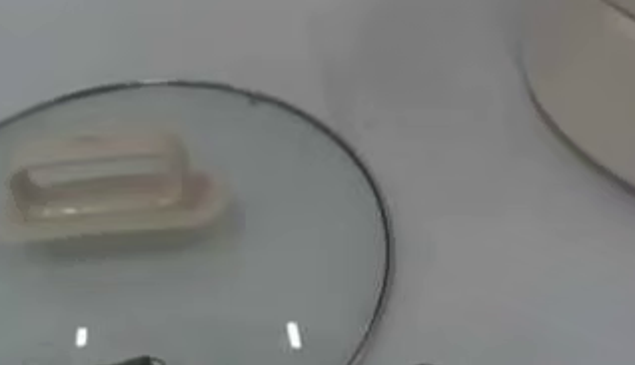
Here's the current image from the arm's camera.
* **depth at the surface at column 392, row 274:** 0.325 meters
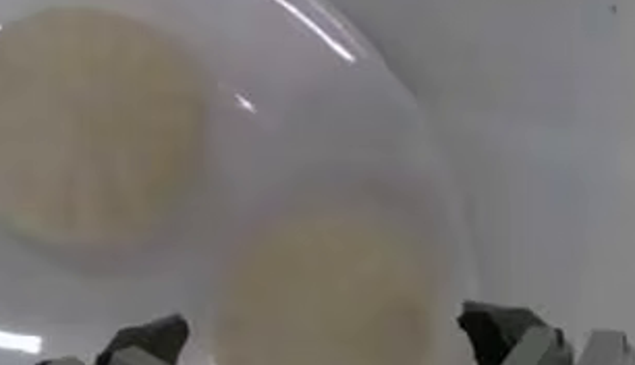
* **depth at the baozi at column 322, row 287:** 0.263 meters
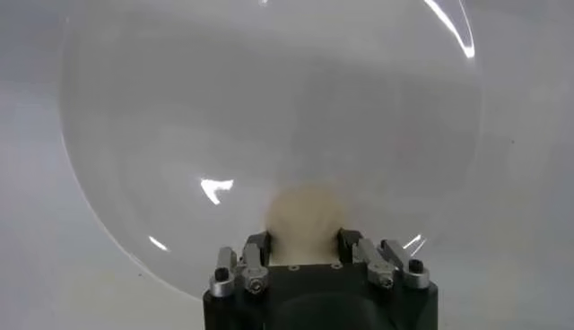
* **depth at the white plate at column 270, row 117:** 0.237 meters
